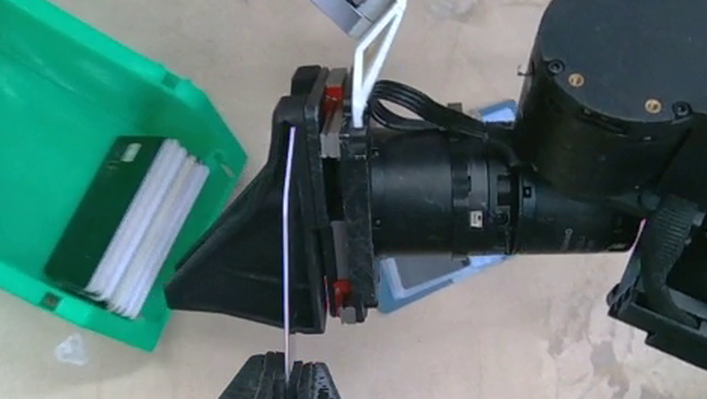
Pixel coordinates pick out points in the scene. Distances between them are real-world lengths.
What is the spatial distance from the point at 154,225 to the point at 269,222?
8.2 centimetres

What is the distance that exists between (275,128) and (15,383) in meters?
0.206

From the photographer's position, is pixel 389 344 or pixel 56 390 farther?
pixel 389 344

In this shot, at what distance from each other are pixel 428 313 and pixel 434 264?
3.4 cm

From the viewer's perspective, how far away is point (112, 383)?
342mm

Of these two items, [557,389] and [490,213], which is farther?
[557,389]

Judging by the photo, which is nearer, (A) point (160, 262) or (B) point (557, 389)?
(A) point (160, 262)

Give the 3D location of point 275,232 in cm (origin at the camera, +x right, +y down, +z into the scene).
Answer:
(-3.3, 1.4, 27.1)

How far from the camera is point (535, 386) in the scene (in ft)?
1.506

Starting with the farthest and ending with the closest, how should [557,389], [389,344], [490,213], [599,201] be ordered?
[557,389], [389,344], [490,213], [599,201]

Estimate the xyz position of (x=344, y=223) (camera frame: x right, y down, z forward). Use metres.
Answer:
(-0.004, 0.010, 0.256)

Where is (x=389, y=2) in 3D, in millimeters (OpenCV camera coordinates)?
(12, -70, 239)

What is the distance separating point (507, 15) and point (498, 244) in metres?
0.280

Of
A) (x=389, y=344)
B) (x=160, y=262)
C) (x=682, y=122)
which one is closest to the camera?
(x=682, y=122)

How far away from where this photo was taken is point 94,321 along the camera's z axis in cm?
28.3

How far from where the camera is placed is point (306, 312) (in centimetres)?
28.1

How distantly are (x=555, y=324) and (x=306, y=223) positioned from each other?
285mm

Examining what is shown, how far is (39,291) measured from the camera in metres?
0.269

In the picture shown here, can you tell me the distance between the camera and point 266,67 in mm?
407

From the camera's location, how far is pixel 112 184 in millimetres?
338

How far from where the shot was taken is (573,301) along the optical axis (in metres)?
0.484

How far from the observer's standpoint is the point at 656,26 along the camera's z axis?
0.201 m

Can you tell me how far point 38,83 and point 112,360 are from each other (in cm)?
15.6
